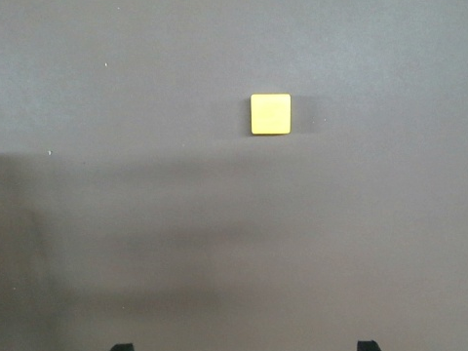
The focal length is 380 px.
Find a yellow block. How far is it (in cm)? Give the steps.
Pixel: (270, 107)
Edges: (270, 94), (270, 134)
Apparent size = 134 - 94 = 40 px
Real size: about 5.1 cm
Distance = focal length * real size / apparent size = 380 * 5.1 / 40 = 48.4 cm
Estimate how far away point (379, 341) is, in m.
0.63
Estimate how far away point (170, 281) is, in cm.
60.4
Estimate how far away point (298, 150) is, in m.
0.55
